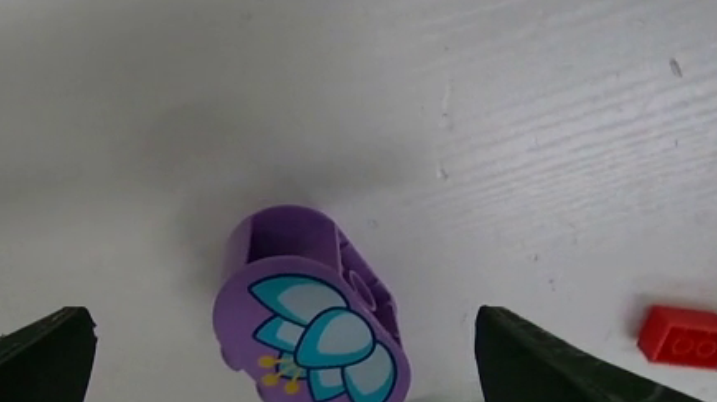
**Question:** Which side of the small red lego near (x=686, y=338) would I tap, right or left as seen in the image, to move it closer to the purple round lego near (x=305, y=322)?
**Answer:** Right.

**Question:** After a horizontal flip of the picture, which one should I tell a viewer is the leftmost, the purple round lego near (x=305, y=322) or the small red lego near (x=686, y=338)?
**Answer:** The small red lego.

